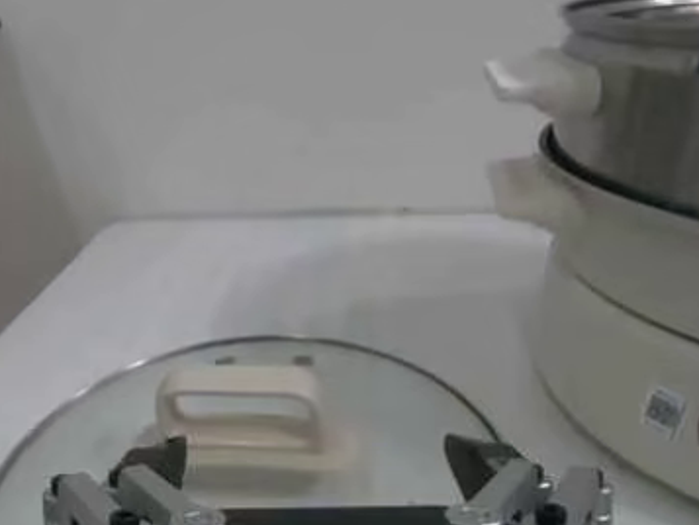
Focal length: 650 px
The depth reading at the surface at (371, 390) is 41.1 cm.
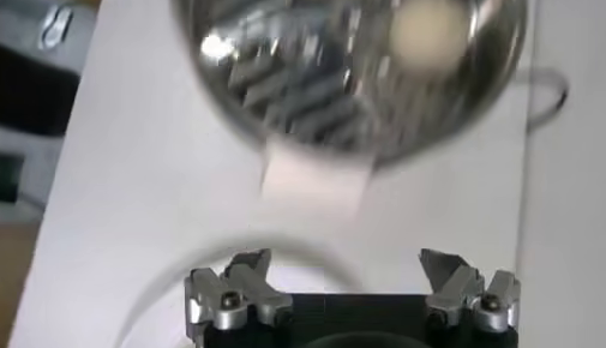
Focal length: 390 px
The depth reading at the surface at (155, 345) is 46.4 cm.
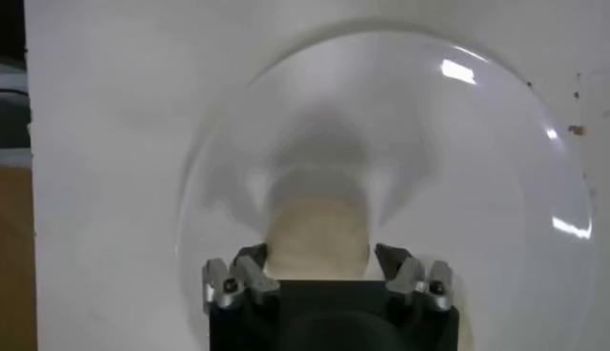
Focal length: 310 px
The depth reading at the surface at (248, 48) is 24.5 cm.
